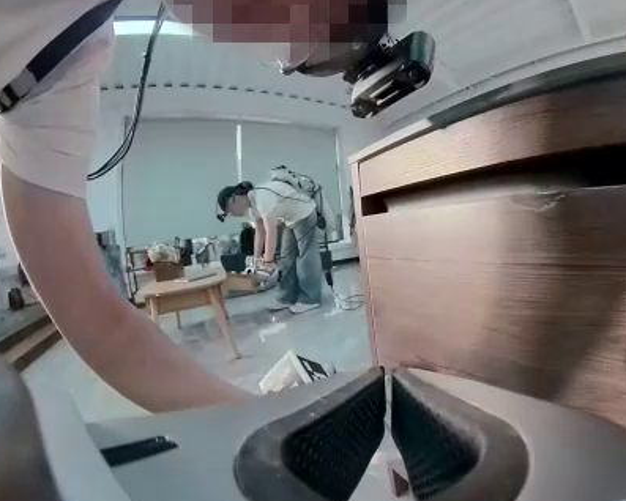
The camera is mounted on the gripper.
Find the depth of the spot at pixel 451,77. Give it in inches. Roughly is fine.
103in
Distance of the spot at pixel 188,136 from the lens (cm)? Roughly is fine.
356cm
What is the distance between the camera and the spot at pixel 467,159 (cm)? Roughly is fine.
19cm
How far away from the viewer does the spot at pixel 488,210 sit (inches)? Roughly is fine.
7in
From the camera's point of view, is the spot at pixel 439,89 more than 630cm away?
No
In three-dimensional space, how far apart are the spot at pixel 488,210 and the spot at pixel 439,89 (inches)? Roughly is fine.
166in
